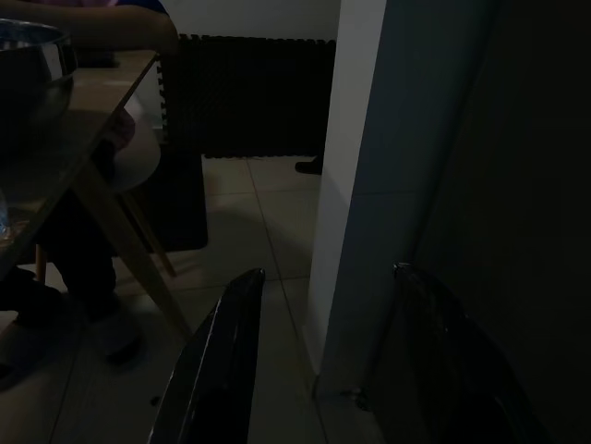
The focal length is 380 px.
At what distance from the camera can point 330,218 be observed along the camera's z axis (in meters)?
0.653

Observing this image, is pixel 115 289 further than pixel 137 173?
Yes

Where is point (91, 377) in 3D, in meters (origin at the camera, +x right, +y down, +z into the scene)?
(-0.462, 0.365, 0.856)

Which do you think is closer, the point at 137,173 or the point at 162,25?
the point at 162,25

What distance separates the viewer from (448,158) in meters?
0.508

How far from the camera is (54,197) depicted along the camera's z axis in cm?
25.2

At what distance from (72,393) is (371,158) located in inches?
32.39

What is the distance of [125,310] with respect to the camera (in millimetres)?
937

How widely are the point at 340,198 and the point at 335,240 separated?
78 mm

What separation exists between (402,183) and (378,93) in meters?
0.148

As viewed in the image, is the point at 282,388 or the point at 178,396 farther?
the point at 282,388

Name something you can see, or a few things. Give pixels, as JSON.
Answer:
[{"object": "tiled floor", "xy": [267, 240]}]

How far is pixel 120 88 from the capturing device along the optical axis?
429 millimetres

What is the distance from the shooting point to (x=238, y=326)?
7.7 cm

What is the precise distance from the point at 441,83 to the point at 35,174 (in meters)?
0.452

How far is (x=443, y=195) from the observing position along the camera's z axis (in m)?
0.523

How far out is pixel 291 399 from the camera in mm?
857

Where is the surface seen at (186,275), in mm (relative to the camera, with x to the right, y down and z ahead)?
(-314, 167, 1105)
